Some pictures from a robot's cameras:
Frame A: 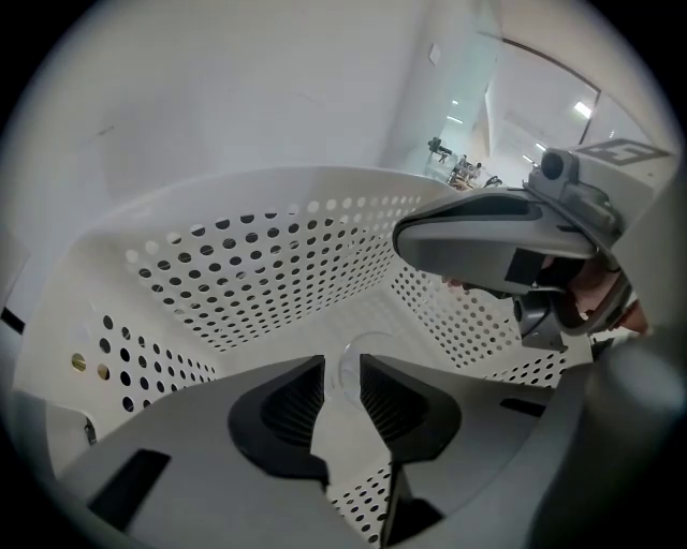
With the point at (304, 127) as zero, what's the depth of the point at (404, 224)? -0.266m.
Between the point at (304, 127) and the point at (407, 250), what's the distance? I get 0.499m.
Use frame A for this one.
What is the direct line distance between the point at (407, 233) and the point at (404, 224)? 0.006m
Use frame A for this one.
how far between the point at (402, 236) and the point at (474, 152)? roughly 3.655m
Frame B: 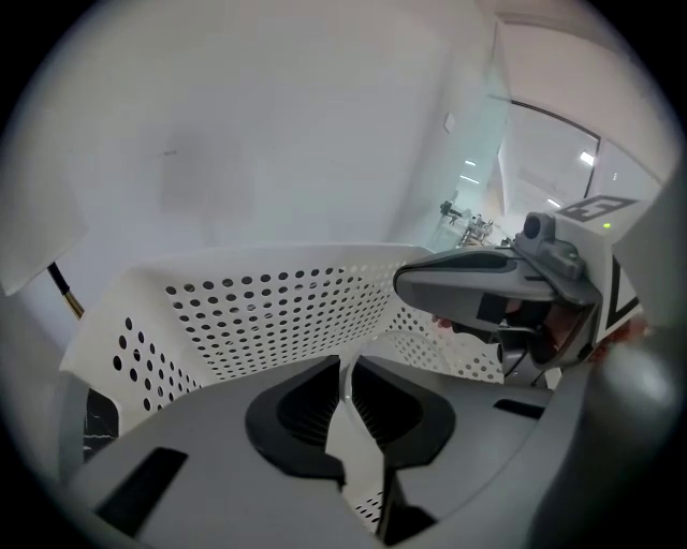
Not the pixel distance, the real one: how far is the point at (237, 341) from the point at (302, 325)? Around 0.075m, point to point.
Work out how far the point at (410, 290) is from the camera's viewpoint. I'd say 0.111m.
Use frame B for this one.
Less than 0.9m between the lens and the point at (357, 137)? yes
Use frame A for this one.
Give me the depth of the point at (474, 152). Estimated at 1.967m.
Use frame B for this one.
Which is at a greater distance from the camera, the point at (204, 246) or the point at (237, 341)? The point at (204, 246) is the more distant one.
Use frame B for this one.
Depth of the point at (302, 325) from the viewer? 0.182m.
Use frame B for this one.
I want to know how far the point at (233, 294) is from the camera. About 0.132m from the camera.
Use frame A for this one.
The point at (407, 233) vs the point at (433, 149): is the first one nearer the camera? yes
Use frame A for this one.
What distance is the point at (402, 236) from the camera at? It's 0.078m away.
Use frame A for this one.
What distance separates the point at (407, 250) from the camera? Maybe 0.078m.
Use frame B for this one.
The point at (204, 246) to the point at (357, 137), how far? My estimate is 0.574m.
